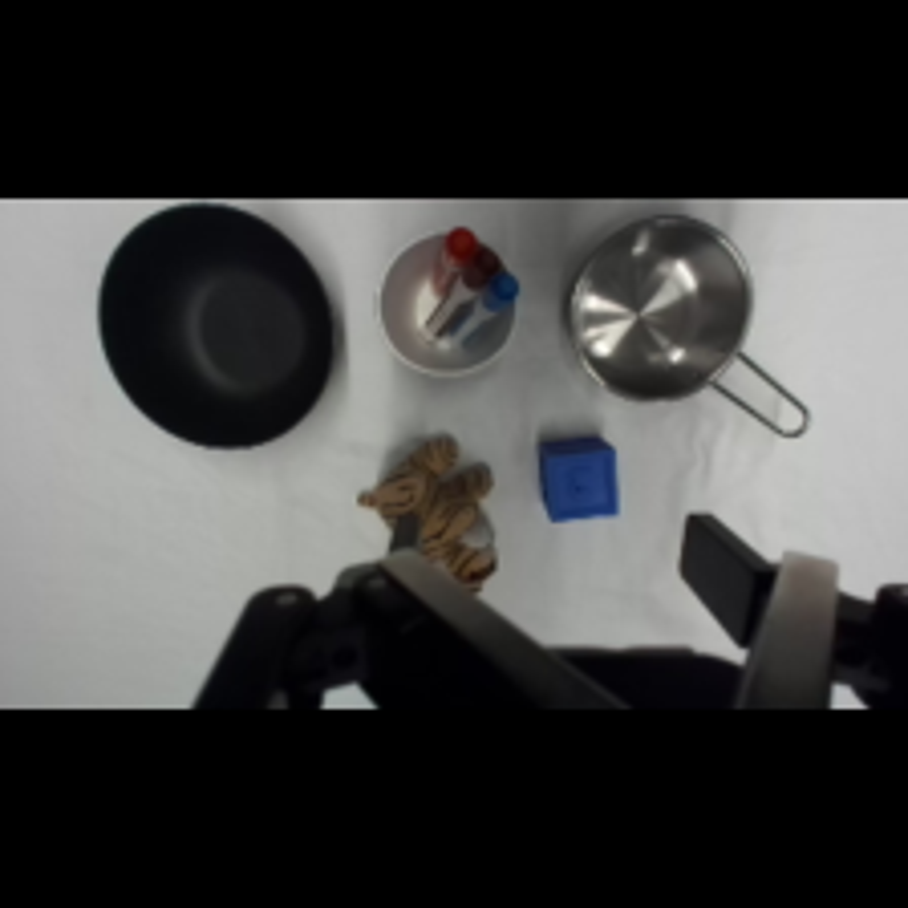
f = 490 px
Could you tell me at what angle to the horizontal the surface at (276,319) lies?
About 1°

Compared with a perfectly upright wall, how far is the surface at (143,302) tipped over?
About 27°

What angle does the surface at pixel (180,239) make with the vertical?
About 27°

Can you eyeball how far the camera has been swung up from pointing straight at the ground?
About 13°

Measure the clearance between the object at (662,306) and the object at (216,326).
About 194 mm

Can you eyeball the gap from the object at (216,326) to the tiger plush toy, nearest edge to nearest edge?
About 80 mm

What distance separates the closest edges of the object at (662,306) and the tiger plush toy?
About 122 mm

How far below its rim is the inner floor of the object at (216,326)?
About 52 mm

